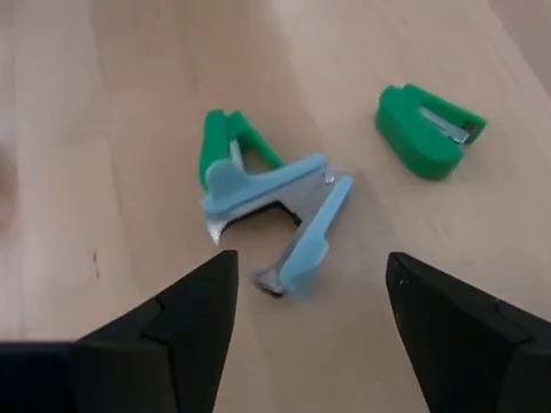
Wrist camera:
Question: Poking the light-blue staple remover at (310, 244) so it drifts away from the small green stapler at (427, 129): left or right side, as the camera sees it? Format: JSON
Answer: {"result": "right"}

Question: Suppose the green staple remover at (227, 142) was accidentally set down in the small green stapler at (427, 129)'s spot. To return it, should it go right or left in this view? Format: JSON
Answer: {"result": "left"}

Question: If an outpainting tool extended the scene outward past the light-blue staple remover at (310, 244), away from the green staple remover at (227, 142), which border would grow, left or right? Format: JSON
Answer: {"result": "right"}

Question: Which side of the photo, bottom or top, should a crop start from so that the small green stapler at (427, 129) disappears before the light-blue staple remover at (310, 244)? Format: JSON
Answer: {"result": "top"}

